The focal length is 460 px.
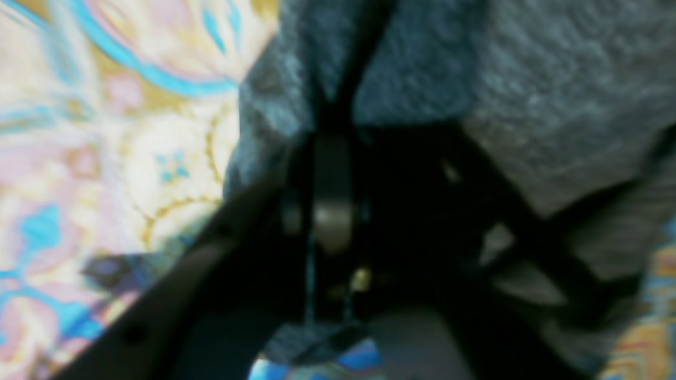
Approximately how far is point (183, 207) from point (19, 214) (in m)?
0.055

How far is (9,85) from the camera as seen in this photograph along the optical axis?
142mm

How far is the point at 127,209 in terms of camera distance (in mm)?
150

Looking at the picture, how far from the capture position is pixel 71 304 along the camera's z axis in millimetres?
155

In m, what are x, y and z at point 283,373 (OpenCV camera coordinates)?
(-0.020, 0.066, 0.164)

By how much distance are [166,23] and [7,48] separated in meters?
0.051

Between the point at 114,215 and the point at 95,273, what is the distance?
0.071ft

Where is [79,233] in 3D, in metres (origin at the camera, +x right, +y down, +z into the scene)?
(-0.087, 0.015, 0.151)

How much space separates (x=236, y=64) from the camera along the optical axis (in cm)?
14.2

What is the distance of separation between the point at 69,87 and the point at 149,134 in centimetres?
2.9

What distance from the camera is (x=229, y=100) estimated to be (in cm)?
14.4

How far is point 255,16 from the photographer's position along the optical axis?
0.139 metres

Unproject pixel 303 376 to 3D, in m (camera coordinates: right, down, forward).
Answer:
(-0.012, 0.067, 0.164)

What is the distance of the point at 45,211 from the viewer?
5.89 inches

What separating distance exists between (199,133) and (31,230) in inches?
2.63

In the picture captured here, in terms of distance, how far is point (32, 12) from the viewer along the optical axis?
13.8 cm

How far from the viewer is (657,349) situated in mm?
165

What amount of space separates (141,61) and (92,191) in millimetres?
46
